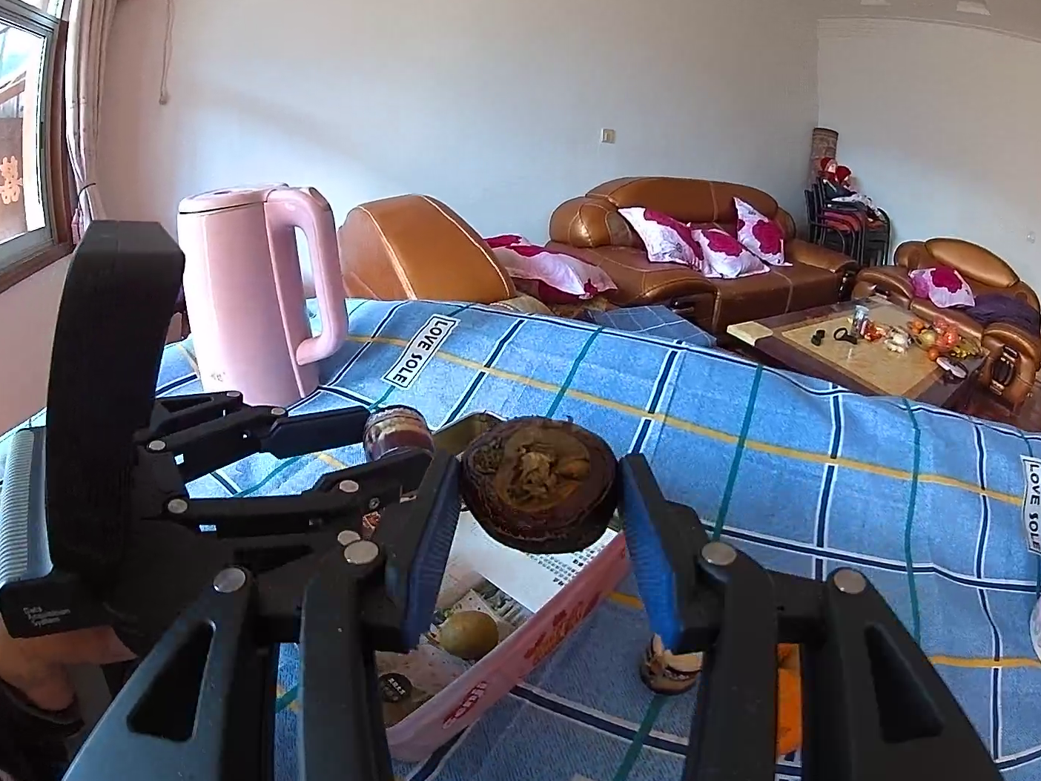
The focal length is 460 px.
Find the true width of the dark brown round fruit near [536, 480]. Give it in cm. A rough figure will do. 4 centimeters
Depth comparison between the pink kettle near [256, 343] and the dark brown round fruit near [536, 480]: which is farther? the pink kettle
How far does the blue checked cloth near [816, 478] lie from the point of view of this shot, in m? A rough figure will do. 0.29 meters
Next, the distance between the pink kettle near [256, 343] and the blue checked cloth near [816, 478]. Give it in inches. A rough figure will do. 20 inches
